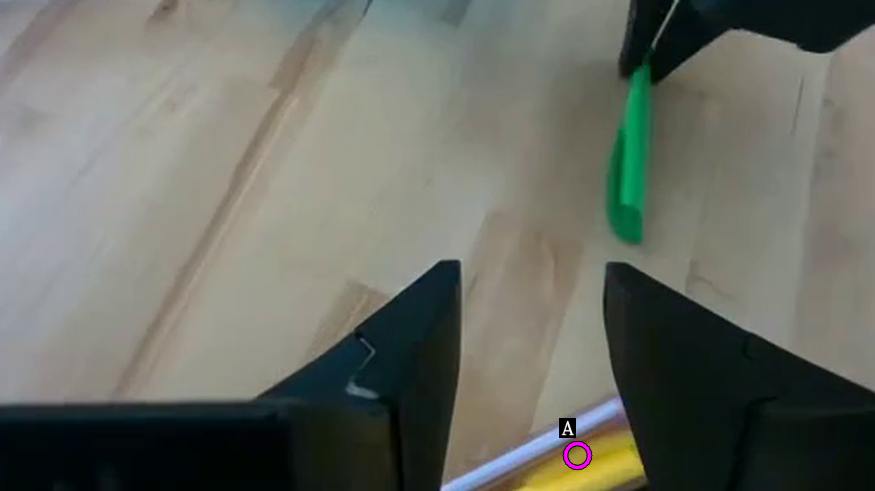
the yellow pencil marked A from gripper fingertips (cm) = 12.2
